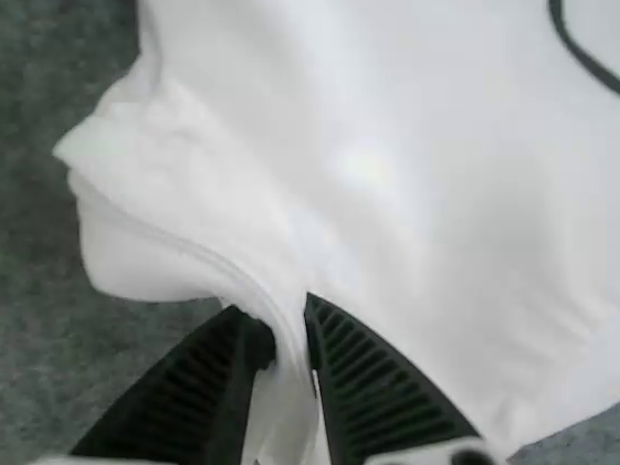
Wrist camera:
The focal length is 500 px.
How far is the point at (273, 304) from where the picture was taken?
12.8 centimeters
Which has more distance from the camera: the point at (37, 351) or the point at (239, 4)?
The point at (37, 351)
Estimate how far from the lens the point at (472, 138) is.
13.8 centimeters
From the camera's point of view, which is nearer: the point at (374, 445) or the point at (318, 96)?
The point at (374, 445)
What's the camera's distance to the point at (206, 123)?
13.3 centimeters
